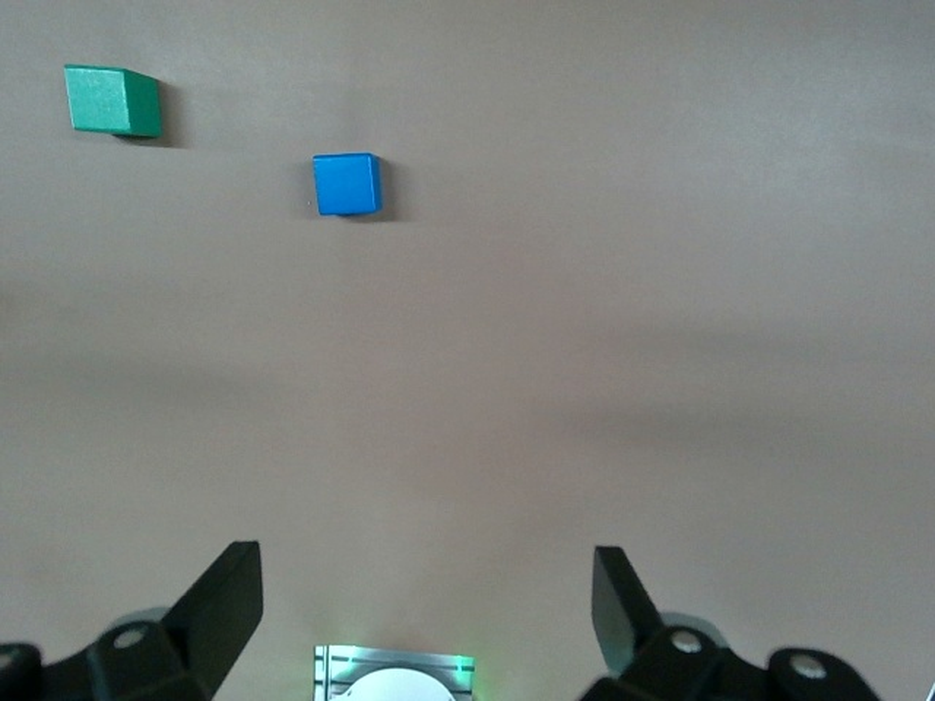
how far ahead of the gripper tips is the blue cube at [345, 175] along its axis
(in mm) Roughly is fine. Roughly 341 mm.
Quick one: lateral offset from the jaws to the blue cube at [345, 175] in mm? Roughly is fine. Roughly 93 mm to the left.
Up or down relative to the camera picture to get the arm pointing at the blue cube at [345, 175]? Up, in its own frame.
